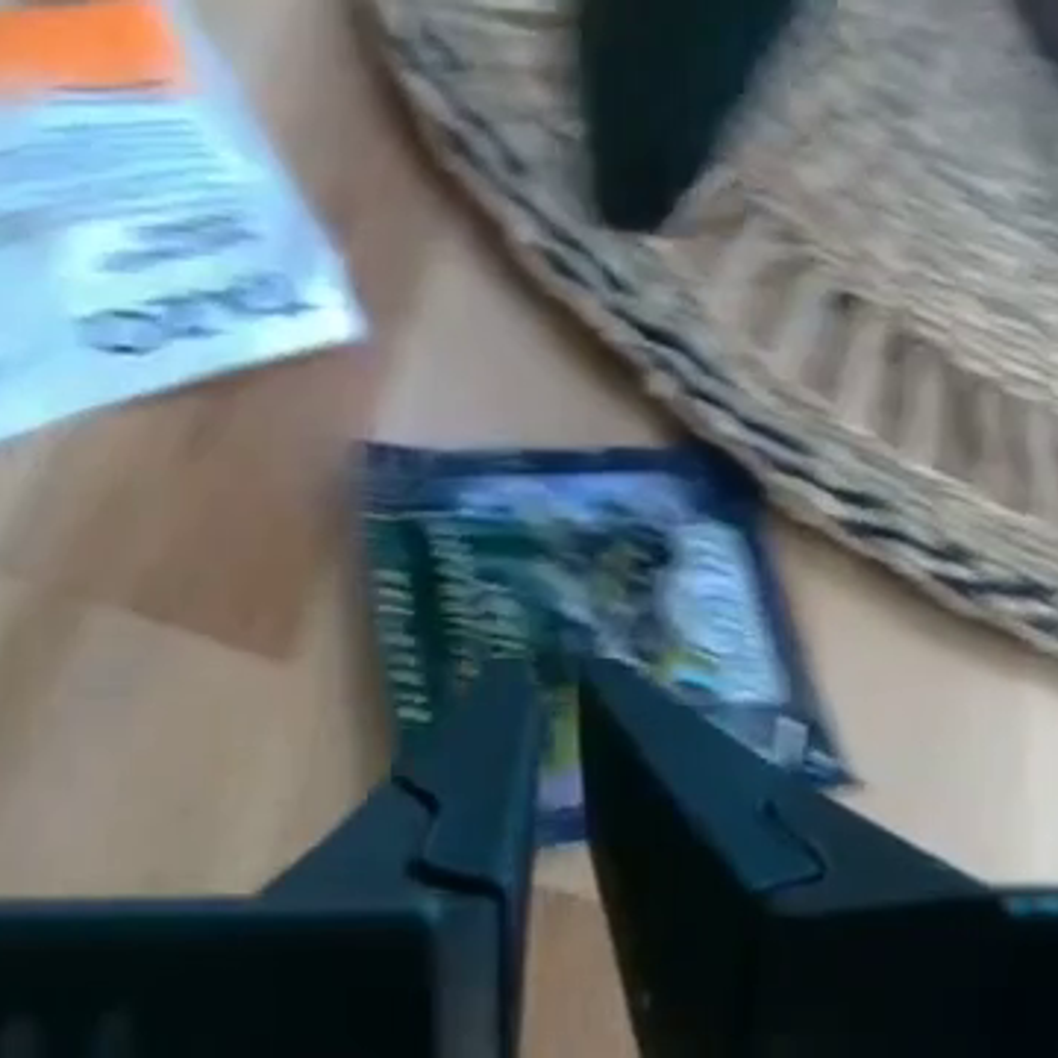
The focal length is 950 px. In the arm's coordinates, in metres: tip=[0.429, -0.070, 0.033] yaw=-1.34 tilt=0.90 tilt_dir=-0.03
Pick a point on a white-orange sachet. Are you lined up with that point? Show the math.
White-orange sachet: pixel (66, 204)
Where the gripper would land if it went straight down: (471, 775)
Error right in the image ≈ -0.073 m
Error up in the image ≈ 0.084 m
Image right, in the arm's axes = (cos(yaw), sin(yaw)) = (cos(-1.34), sin(-1.34)) = (0.229, -0.973)
Image up, in the arm's axes = (-sin(yaw), cos(yaw)) = (0.973, 0.229)
Move = error right × image right + error up × image up = -0.073 × (0.229, -0.973) + 0.084 × (0.973, 0.229) = (0.065, 0.090) m
New position = tip + move = (0.429, -0.070) + (0.065, 0.090) = (0.494, 0.020) m
Distance to move = √(0.065² + 0.090²) = 0.111 m
Lined up (within 0.02 m)? 0.111 ≥ 0.02, so no
